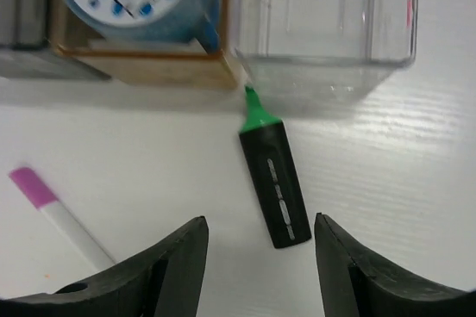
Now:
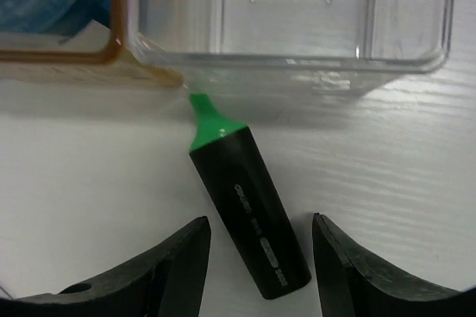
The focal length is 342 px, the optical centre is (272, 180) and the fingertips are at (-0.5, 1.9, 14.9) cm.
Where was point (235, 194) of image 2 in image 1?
[267, 165]
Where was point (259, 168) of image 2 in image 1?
[286, 150]
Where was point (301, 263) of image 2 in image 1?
[306, 223]
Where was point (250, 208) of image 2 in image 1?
[276, 177]
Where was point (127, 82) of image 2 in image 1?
[204, 82]
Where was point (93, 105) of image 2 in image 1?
[171, 102]
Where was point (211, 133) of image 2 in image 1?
[255, 122]
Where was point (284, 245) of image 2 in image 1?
[295, 208]
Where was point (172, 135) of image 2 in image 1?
[226, 124]
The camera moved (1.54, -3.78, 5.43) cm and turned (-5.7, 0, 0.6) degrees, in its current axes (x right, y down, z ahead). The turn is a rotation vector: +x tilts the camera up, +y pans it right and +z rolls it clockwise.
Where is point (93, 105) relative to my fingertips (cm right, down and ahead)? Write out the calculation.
Same point in image 1: (171, 102)
Lens distortion: small
With the camera's turn undone = (171, 102) rotated by (5.7, 0, -0.6) degrees = (167, 66)
Disparity in x = 167 − 93 = 74 px
Pixels from centre = 167 − 272 = -105 px
Depth = (focal length × move right − pixels from centre × move ahead) / disparity = (342 × 1.54 − (-105) × 5.43) / 74 = (526.68 − (-570.15)) / 74 = 1096.83 / 74 = 14.8 cm
Right of the camera = (x − centre x) × depth / focal length = (93 − 272) × 14.8 / 342 = -7.7 cm
Down from the camera = (y − centre y) × depth / focal length = (105 − 180) × 14.8 / 342 = -3.2 cm
From the fingertips = (right, down, depth) − fingertips = (-7.7, -3.2, 14.8) − (-0.5, 1.9, 14.9) = (-7.2, -5.1, -0.1) cm
Between the fingers? no
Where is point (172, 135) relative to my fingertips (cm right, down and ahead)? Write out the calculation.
Same point in image 1: (226, 124)
Lens distortion: small
With the camera's turn undone = (226, 124) rotated by (5.7, 0, -0.6) degrees = (224, 89)
Disparity in x = 224 − 172 = 52 px
Pixels from centre = 224 − 272 = -48 px
Depth = (focal length × move right − pixels from centre × move ahead) / disparity = (342 × 1.54 − (-48) × 5.43) / 52 = (526.68 − (-260.64)) / 52 = 787.32 / 52 = 15.1 cm
Right of the camera = (x − centre x) × depth / focal length = (172 − 272) × 15.1 / 342 = -4.4 cm
Down from the camera = (y − centre y) × depth / focal length = (135 − 180) × 15.1 / 342 = -2.0 cm
From the fingertips = (right, down, depth) − fingertips = (-4.4, -2.0, 15.1) − (-0.5, 1.9, 14.9) = (-3.9, -3.9, 0.2) cm
Between the fingers? no
